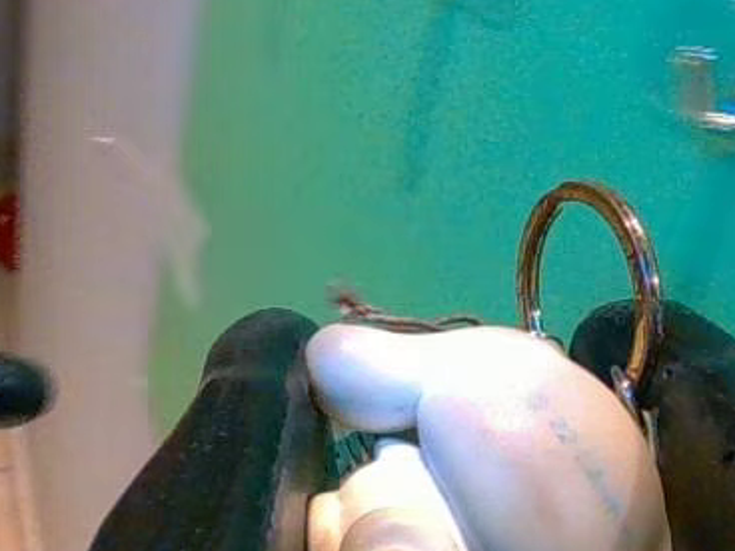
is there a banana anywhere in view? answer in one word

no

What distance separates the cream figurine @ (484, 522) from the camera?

around 72mm

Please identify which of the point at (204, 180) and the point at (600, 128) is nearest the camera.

the point at (600, 128)

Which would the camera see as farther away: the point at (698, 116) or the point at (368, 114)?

the point at (368, 114)

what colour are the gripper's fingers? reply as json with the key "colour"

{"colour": "black"}

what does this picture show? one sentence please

a close-up of a smooth whitish object with a metal ring and a bit of brown string by it, between two black gripper fingers over a green surface.

